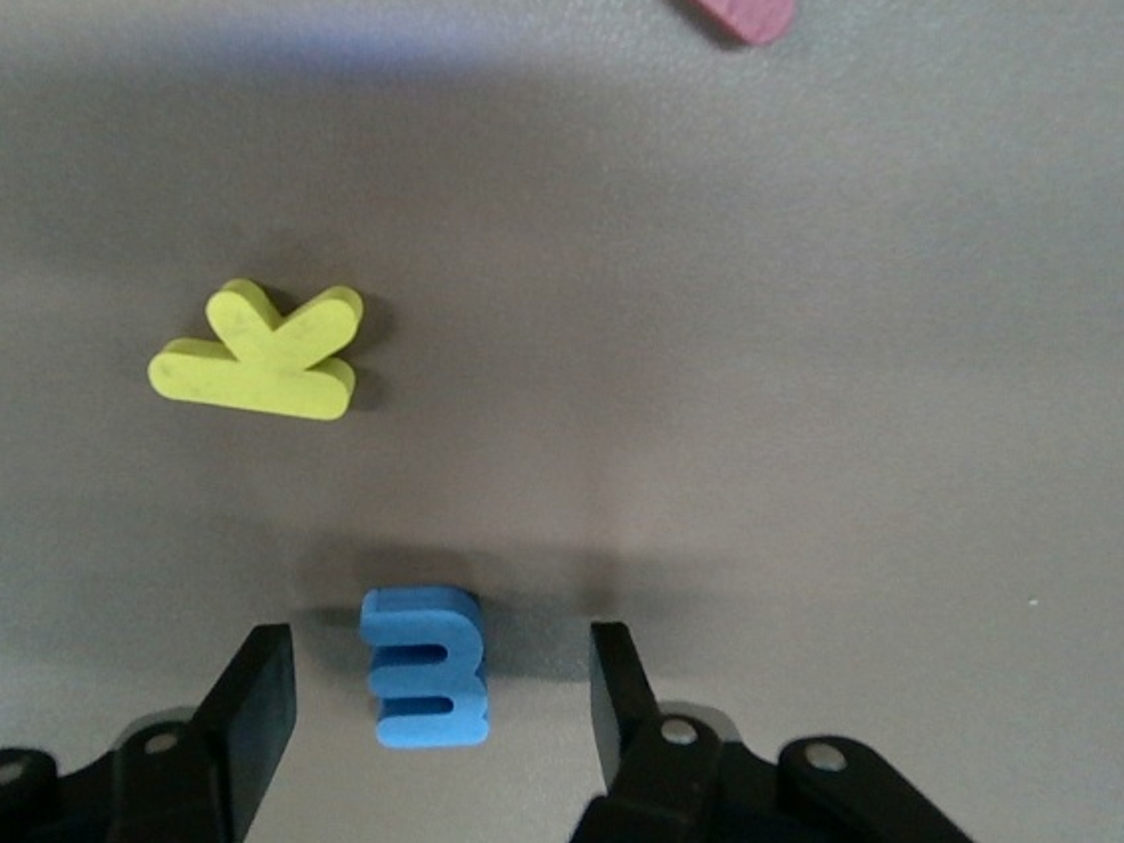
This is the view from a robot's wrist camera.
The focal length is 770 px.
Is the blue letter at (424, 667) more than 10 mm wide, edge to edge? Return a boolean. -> True
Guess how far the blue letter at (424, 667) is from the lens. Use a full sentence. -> The camera is separated from the blue letter at (424, 667) by 151 mm.
